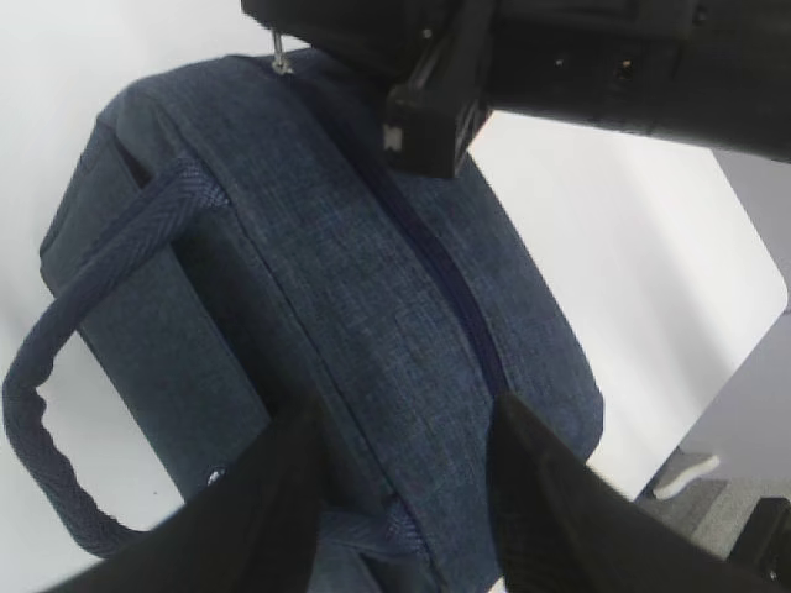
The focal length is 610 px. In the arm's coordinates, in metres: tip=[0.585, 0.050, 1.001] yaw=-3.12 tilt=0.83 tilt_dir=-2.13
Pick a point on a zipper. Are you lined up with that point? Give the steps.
Zipper: pixel (433, 253)
Going straight down, the gripper lands at: (163, 460)
Offset right in the picture ≈ 0.040 m
Offset up in the picture ≈ 0.064 m
Picture right, in the arm's axes = (cos(yaw), sin(yaw)) = (cos(-3.12), sin(-3.12)) = (-1.000, -0.022)
Picture up, in the arm's axes = (-sin(yaw), cos(yaw)) = (0.022, -1.000)
Move = offset right · picture right + offset up · picture up = 0.040 · (-1.000, -0.022) + 0.064 · (0.022, -1.000) = (-0.039, -0.065) m
New position = tip + move = (0.585, 0.050) + (-0.039, -0.065) = (0.546, -0.015) m
Distance to move = √((-0.039)² + (-0.065)²) = 0.076 m
Lined up (within 0.02 m)? 0.076 ≥ 0.02, so no
